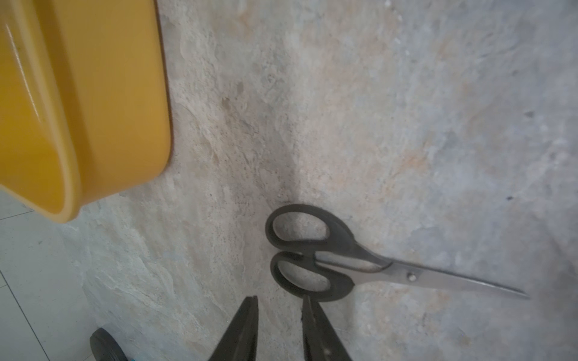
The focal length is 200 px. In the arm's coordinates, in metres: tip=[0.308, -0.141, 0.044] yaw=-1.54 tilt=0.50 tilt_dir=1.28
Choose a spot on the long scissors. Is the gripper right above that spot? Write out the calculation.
Long scissors: pixel (396, 271)
Going straight down, the gripper lands at: (305, 263)
Gap right in the image ≈ 0.046 m
Gap up in the image ≈ 0.009 m (measured in the arm's xy plane; from this camera angle, the point appears below the landing spot)
Image right, in the arm's axes = (cos(yaw), sin(yaw)) = (cos(-1.54), sin(-1.54)) = (0.031, -1.000)
Image up, in the arm's axes = (-sin(yaw), cos(yaw)) = (1.000, 0.031)
Move = gap right · image right + gap up · image up = 0.046 · (0.031, -1.000) + 0.009 · (1.000, 0.031) = (0.010, -0.046) m
New position = tip + move = (0.308, -0.141) + (0.010, -0.046) = (0.318, -0.187) m
Distance to move = √(0.010² + (-0.046)²) = 0.047 m
Lined up (within 0.02 m)? 0.047 ≥ 0.02, so no
